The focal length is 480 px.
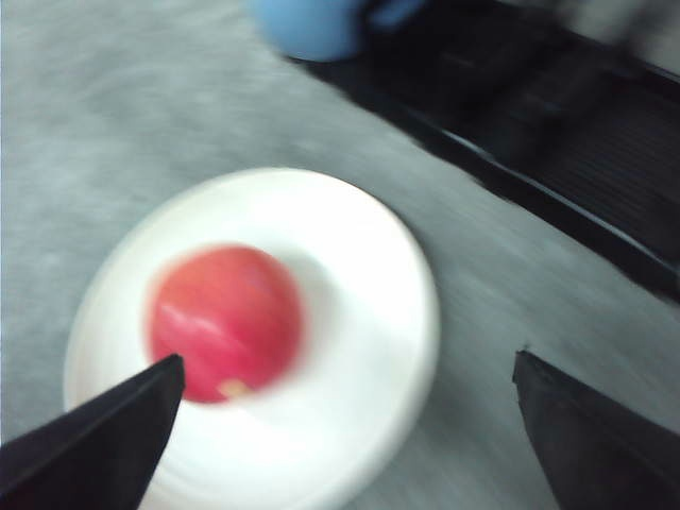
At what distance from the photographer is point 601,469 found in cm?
8.3

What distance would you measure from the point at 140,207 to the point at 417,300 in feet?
0.70

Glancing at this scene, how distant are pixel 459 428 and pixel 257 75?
289mm

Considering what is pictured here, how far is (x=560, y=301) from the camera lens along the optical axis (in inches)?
9.66

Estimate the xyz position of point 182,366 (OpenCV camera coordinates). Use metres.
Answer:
(-0.041, 0.028, 0.119)

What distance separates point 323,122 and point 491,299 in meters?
0.17

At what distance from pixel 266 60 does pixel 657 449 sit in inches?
14.50

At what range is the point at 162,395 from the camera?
0.344 feet

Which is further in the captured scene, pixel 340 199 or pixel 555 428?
pixel 340 199

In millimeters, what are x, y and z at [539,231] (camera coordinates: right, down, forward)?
(104, -12, 265)

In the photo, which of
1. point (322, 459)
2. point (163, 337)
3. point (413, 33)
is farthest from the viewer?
point (413, 33)

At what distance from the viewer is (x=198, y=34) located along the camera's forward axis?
40.9 centimetres

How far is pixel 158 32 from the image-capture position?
0.42 m

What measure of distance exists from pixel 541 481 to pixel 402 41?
0.877 feet

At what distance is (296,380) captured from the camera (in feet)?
0.84

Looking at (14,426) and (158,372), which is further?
(14,426)

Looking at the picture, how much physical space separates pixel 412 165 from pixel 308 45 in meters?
0.09

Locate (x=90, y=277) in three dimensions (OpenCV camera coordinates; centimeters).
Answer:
(-17.3, 1.6, 32.3)

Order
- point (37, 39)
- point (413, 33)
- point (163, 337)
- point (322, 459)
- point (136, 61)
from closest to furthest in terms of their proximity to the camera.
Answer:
point (163, 337) → point (322, 459) → point (413, 33) → point (136, 61) → point (37, 39)

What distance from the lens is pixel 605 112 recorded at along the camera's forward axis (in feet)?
0.92

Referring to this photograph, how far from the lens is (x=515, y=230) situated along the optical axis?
0.880 ft

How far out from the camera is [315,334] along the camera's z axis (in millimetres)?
267

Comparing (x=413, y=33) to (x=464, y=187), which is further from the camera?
(x=413, y=33)
